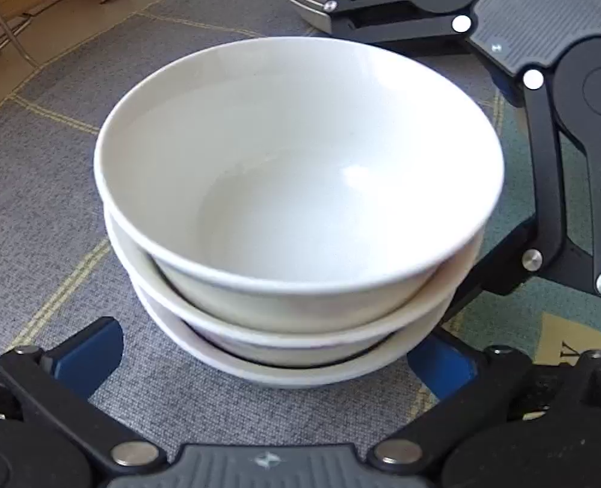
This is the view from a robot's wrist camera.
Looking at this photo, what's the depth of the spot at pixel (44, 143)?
23.7 centimeters
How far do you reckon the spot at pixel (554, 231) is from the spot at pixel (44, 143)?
26.7 centimeters
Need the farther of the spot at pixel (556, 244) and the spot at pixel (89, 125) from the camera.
the spot at pixel (89, 125)
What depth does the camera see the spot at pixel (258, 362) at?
10.6 centimeters
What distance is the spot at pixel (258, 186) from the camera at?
15.6 centimeters
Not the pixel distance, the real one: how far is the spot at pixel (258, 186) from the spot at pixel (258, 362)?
7.0 centimeters
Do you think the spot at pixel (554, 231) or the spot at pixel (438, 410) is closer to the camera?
the spot at pixel (438, 410)
